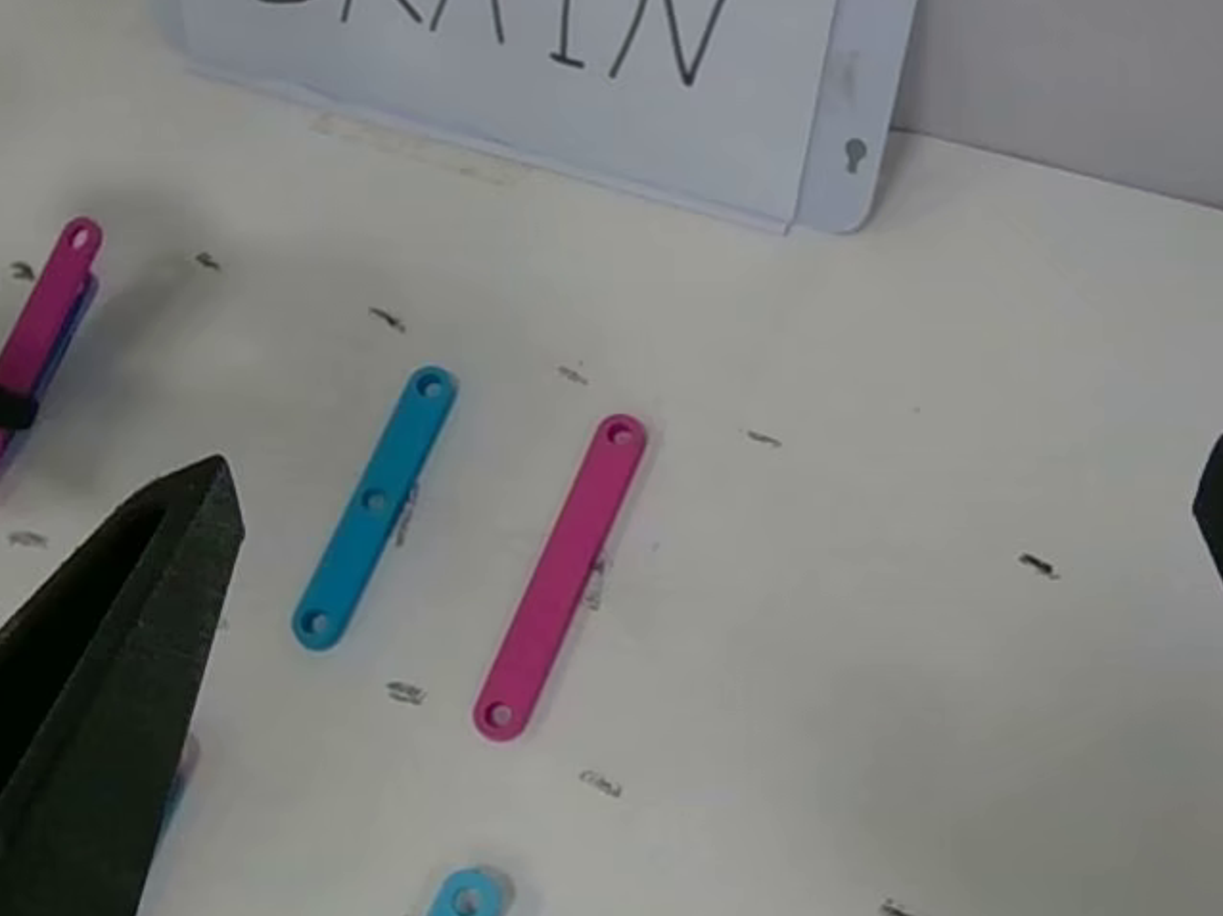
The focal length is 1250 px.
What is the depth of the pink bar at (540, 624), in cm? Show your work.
Physical size ≈ 12.7 cm
Edge pixels: (491, 738), (630, 418)
Apparent size = √((630 - 491)² + (738 - 418)²) = 349 px
Distance = focal length × physical size / apparent size = 1250 × 12.7 / 349 = 45.5 cm
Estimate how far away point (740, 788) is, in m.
0.410
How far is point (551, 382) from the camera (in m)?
0.483
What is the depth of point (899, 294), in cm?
47.9
